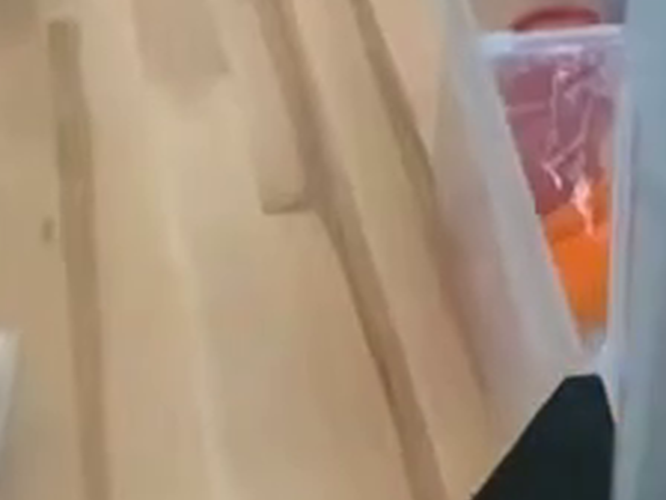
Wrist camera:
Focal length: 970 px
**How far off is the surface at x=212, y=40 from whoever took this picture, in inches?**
Its depth is about 21.8 inches.

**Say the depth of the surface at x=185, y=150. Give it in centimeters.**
That's 49.9 centimeters.

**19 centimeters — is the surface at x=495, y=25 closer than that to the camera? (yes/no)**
No.

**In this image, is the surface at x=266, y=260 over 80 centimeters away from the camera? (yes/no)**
No.

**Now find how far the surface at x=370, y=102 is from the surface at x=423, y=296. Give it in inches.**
roughly 5.1 inches

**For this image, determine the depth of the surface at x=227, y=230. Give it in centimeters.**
About 46.8 centimeters from the camera.

